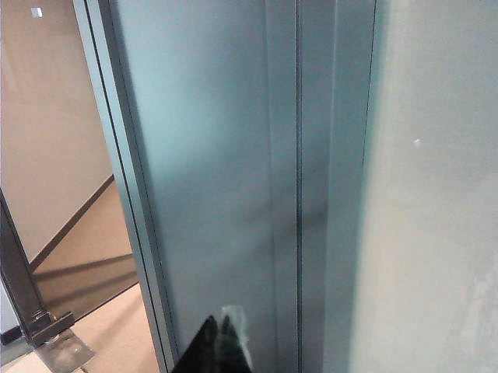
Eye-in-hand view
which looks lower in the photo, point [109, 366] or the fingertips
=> Point [109, 366] is lower in the photo.
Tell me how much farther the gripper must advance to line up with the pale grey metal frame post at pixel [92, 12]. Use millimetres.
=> The pale grey metal frame post at pixel [92, 12]: 346 mm.
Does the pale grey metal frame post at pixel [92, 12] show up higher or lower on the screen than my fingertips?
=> The pale grey metal frame post at pixel [92, 12] is higher in the photo.
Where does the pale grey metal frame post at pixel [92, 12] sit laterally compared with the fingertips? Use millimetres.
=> 167 mm left to line up with the pale grey metal frame post at pixel [92, 12].
